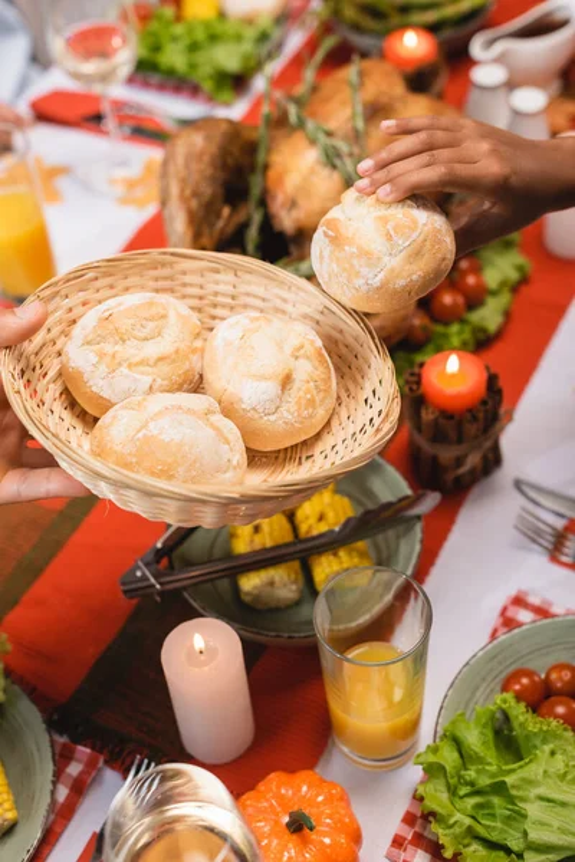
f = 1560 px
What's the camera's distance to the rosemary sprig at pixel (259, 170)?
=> It's 1.48 m away.
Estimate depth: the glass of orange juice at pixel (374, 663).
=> Depth: 1.07 m.
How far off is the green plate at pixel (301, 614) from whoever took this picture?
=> It's 1.23 m away.
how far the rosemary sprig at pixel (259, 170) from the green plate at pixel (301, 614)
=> roughly 0.46 m
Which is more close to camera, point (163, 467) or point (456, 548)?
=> Pretty sure it's point (163, 467).
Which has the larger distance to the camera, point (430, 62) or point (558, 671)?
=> Point (430, 62) is the more distant one.
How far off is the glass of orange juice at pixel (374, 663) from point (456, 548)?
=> ~0.26 m
